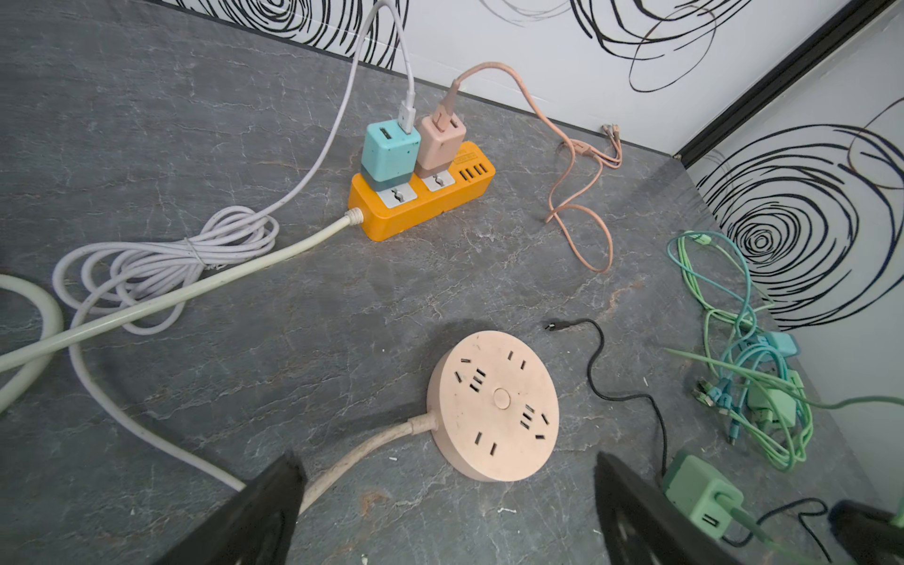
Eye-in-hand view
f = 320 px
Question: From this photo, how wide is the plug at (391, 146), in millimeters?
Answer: 42 mm, roughly.

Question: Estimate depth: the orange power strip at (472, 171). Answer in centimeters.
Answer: The orange power strip at (472, 171) sits about 33.4 cm away.

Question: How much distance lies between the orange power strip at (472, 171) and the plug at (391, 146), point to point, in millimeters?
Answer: The distance is about 117 mm.

